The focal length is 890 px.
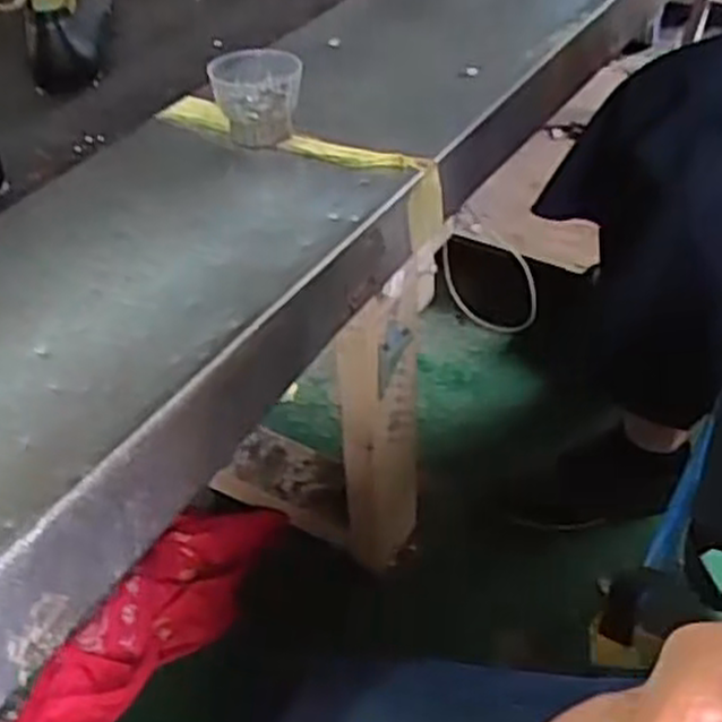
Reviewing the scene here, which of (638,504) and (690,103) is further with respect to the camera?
(638,504)

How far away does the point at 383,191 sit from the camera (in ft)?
1.875

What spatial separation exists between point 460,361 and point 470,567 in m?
0.390

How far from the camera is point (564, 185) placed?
1039mm

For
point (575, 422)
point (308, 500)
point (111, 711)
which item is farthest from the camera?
point (575, 422)

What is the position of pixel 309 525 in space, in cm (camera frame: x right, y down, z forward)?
(-6.8, 21.9, 118.2)

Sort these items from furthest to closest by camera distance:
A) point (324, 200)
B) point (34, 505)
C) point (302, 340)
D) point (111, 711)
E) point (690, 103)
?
point (111, 711) > point (690, 103) > point (324, 200) > point (302, 340) > point (34, 505)

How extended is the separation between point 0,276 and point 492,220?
1162mm

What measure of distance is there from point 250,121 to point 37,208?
0.513ft

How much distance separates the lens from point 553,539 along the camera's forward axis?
48.23 inches

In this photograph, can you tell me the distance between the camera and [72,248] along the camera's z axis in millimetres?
553

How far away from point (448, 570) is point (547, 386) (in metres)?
0.369

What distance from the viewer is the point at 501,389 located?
56.70 inches

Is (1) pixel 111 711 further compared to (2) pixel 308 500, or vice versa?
(2) pixel 308 500

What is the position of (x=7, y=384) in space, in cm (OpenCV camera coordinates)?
(-18.6, 1.2, 46.6)

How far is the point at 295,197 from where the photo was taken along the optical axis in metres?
0.588

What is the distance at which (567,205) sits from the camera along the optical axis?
1.063m

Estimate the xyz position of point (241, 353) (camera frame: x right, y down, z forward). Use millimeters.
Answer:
(-63, -4, 472)

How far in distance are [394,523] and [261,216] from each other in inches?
24.66

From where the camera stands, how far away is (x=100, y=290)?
1.699ft

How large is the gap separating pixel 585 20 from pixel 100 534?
0.635 metres

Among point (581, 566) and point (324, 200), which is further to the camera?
point (581, 566)

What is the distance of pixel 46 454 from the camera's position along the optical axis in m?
0.425
